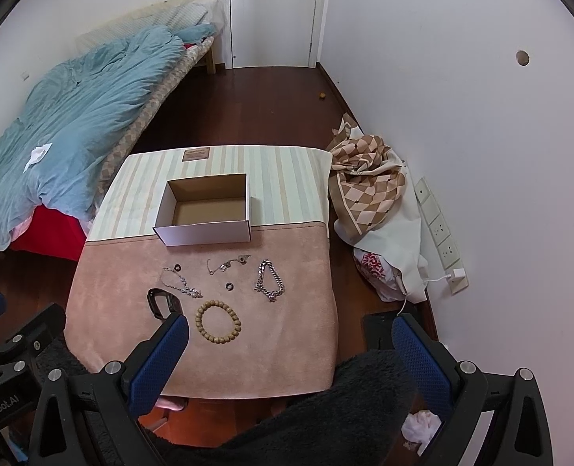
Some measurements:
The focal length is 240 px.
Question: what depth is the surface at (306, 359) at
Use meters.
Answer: 0.357 metres.

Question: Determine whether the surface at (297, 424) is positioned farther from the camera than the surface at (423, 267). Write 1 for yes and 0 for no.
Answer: 0

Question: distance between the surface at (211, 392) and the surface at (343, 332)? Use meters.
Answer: 0.599 metres.

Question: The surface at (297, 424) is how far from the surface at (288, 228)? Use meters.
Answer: 0.363 metres.

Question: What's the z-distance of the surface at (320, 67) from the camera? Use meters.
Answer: 2.011 metres.

